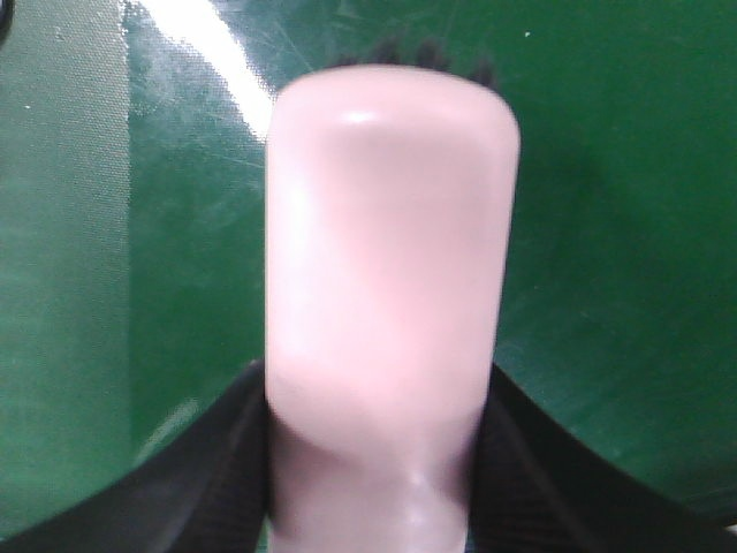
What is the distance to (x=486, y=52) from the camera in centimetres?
20.2

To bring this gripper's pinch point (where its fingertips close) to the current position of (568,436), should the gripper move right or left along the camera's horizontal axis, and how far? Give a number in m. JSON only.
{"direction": "right", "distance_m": 0.032}

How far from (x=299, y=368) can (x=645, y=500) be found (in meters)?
0.058

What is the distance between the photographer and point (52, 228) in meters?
0.231

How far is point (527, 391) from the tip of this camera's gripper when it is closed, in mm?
137

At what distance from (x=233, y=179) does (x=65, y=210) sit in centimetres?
7.0

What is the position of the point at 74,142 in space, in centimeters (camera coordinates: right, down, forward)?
(-11.3, -4.5, 22.1)

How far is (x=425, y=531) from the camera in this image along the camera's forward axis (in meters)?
0.104

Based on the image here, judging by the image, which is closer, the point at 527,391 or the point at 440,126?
the point at 440,126

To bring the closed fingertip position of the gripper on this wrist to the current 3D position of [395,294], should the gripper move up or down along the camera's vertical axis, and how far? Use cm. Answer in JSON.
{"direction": "up", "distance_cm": 2.4}

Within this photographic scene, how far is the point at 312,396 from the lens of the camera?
0.102 metres

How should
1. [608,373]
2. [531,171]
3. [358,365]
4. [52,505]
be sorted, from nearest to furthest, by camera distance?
[358,365], [531,171], [608,373], [52,505]

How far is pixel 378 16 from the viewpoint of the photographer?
20.2 cm

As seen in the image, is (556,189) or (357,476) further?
(556,189)

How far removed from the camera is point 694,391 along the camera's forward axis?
233 millimetres

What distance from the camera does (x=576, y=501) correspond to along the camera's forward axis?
0.075 metres

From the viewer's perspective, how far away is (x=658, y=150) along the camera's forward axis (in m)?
0.206

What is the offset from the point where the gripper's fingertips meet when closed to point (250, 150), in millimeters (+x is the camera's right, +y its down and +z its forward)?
(-44, -71, 96)

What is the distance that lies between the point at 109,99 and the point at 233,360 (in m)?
0.113

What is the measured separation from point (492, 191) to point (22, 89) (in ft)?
0.659

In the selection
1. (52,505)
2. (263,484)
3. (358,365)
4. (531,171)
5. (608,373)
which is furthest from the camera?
(52,505)

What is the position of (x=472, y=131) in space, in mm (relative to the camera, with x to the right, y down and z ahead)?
(17, -20, 92)

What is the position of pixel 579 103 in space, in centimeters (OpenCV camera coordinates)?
(7.5, -5.5, 20.3)

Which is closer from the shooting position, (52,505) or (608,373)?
(608,373)

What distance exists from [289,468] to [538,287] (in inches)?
6.54

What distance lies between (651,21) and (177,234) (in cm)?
18.9

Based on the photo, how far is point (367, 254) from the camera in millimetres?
94
